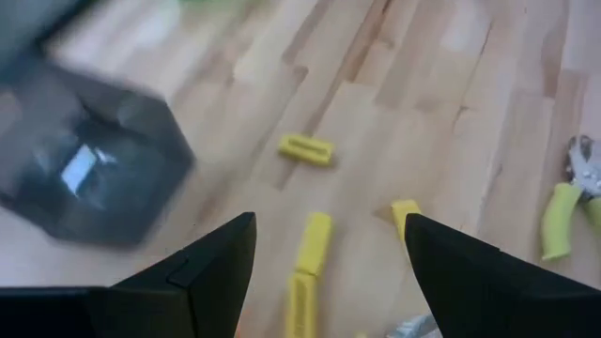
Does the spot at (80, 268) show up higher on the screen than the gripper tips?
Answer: No
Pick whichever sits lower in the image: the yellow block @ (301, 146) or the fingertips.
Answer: The fingertips
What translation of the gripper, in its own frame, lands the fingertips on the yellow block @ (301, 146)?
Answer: 0.012 m to the left / 0.026 m down / 0.203 m forward
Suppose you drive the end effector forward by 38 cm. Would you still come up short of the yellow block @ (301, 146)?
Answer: No
